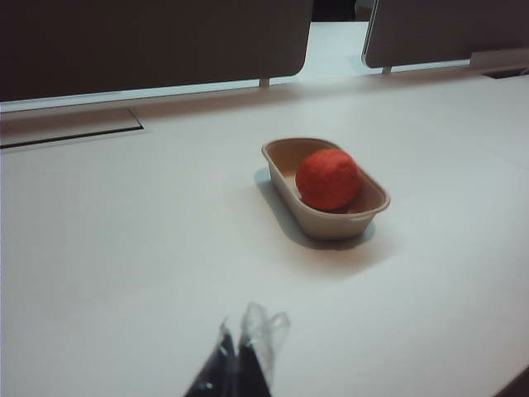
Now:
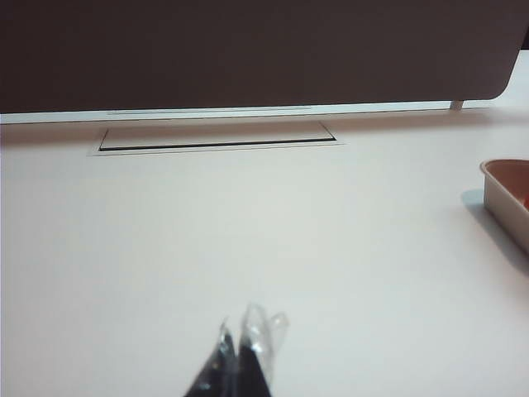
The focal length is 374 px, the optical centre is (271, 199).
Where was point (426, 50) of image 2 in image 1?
[225, 32]
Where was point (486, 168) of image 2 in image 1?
[266, 150]
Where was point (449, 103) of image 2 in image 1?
[257, 81]
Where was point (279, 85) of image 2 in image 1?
[74, 71]
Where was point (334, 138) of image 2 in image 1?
[141, 126]
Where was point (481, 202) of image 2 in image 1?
[269, 178]
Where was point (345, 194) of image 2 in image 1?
[146, 188]
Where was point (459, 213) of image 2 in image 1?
[250, 192]
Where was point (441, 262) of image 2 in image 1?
[227, 243]
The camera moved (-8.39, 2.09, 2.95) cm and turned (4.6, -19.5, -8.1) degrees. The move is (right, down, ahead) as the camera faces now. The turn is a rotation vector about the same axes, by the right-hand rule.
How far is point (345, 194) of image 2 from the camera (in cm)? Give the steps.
Same point in image 1: (146, 188)
Lens distortion: small
Corrected for the turn = (146, 188) rotated by (-4.6, 19.5, 8.1) degrees = (278, 210)
Disparity in x = 278 - 345 = -67 px
Pixels from centre = 278 - 271 = 7 px
Depth = (focal length · move right - pixels from centre · move ahead) / disparity = (374 · (-8.39) - 7 · 2.95) / (-67) = (-3137.86 - 20.65) / (-67) = -3158.51 / (-67) = 47.1 cm
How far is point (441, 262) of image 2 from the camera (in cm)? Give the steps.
Same point in image 1: (227, 243)
Lens distortion: small
Corrected for the turn = (227, 243) rotated by (-4.6, 19.5, 8.1) degrees = (348, 277)
Disparity in x = 348 - 441 = -93 px
Pixels from centre = 348 - 271 = 77 px
Depth = (focal length · move right - pixels from centre · move ahead) / disparity = (374 · (-8.39) - 77 · 2.95) / (-93) = (-3137.86 - 227.15) / (-93) = -3365.01 / (-93) = 36.2 cm
